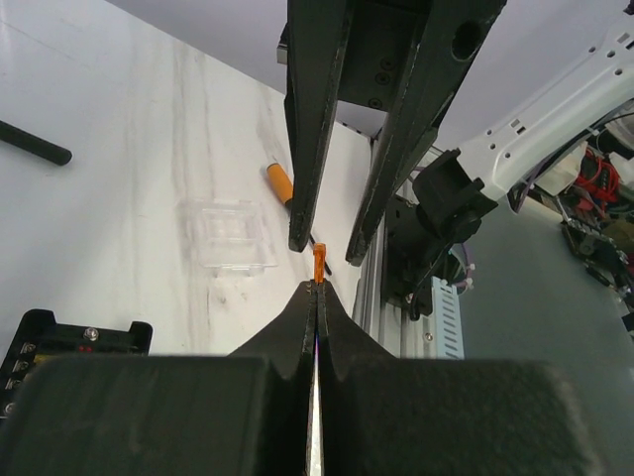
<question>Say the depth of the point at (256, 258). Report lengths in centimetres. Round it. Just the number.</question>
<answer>42</answer>
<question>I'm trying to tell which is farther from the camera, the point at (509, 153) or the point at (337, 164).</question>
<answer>point at (337, 164)</answer>
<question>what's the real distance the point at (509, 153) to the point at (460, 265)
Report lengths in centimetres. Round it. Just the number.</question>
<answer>21</answer>
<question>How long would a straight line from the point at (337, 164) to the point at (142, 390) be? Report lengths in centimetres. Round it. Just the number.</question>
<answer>58</answer>
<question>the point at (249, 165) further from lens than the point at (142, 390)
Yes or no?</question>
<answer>Yes</answer>
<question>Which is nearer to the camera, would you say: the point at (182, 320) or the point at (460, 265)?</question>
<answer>point at (182, 320)</answer>
